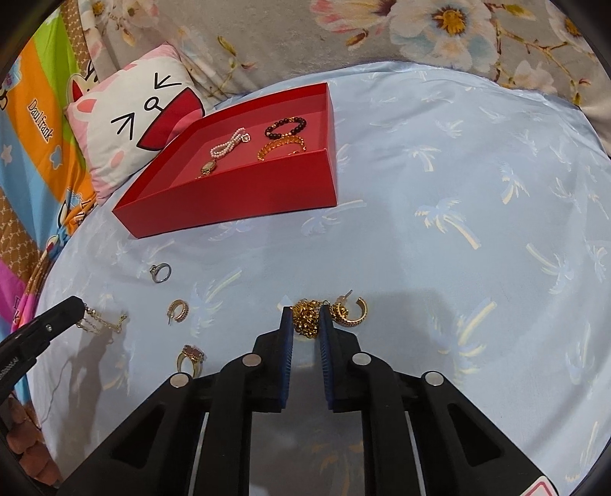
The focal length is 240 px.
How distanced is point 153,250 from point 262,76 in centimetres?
48.1

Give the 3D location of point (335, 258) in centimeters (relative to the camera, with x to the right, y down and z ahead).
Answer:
(1.9, 0.1, 15.2)

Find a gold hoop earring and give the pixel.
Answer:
(349, 313)

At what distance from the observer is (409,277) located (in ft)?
0.429

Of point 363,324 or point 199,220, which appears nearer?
point 363,324

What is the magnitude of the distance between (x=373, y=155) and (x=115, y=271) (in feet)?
1.033

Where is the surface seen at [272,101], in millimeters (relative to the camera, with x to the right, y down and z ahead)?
(-53, -244, 311)

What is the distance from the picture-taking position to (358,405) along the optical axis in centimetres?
6.4

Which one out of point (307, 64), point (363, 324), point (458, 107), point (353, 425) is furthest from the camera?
point (307, 64)

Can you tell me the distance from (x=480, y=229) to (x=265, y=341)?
15.7 centimetres

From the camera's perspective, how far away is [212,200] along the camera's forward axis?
0.182 m

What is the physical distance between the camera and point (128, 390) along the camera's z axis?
0.394 ft

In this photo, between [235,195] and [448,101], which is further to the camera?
[448,101]

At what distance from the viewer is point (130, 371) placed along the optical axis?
0.427ft

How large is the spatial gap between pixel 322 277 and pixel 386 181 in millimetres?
106

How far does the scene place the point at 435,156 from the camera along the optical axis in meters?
0.196

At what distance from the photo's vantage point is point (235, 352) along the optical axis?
12.7 centimetres

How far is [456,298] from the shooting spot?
0.374ft
